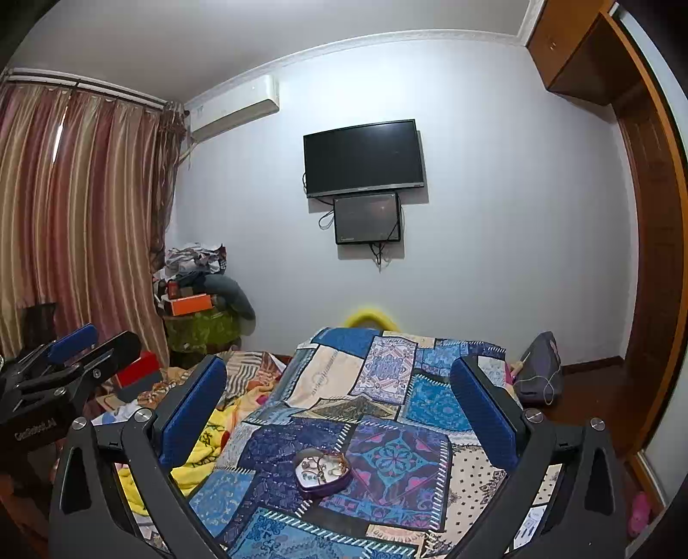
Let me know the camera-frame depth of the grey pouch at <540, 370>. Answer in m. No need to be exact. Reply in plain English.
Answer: The depth is 1.1 meters.
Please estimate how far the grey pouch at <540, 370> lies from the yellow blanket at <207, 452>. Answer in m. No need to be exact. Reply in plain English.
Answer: 1.6 meters or so.
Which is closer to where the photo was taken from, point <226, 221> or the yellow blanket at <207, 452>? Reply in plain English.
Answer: Closer: the yellow blanket at <207, 452>
